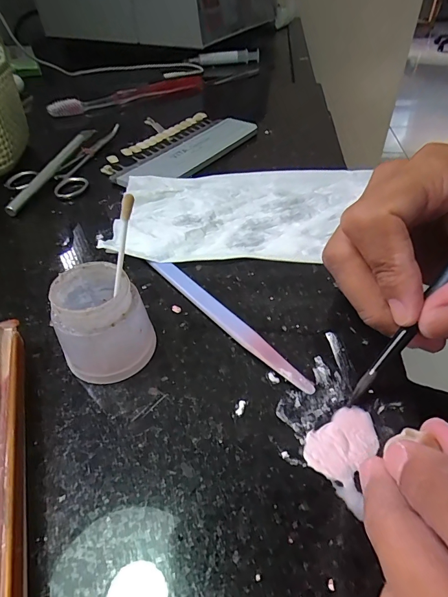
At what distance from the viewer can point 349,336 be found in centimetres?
17.3

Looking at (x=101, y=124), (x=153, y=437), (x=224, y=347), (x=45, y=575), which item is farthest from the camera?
(x=101, y=124)

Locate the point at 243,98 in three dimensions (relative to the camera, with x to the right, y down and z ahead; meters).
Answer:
(0.036, -0.361, 0.661)

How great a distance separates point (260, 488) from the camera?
126 millimetres

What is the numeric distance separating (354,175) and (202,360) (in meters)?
0.191

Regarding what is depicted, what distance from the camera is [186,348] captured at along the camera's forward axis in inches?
6.72

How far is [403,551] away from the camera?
3.26 inches

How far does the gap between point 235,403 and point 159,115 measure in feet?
1.428

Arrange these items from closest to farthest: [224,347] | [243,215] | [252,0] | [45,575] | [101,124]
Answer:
[45,575] < [224,347] < [243,215] < [101,124] < [252,0]

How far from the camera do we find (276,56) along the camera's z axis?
84.9 cm

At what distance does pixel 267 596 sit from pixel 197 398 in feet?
0.223

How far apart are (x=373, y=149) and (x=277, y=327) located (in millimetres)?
1177

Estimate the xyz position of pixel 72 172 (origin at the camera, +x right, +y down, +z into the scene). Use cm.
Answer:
(-12.5, -10.4, 30.1)

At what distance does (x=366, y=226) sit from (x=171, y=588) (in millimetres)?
132

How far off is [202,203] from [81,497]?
18.5 centimetres

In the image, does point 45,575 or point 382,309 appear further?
point 382,309

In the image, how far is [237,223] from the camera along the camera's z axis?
23.9 cm

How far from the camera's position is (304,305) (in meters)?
0.188

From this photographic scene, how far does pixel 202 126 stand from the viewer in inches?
13.89

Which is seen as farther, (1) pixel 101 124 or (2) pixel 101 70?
(2) pixel 101 70

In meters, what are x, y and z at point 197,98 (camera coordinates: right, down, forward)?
(-0.036, -0.270, 0.493)

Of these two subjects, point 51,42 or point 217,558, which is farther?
point 51,42

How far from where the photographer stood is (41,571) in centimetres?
11.1
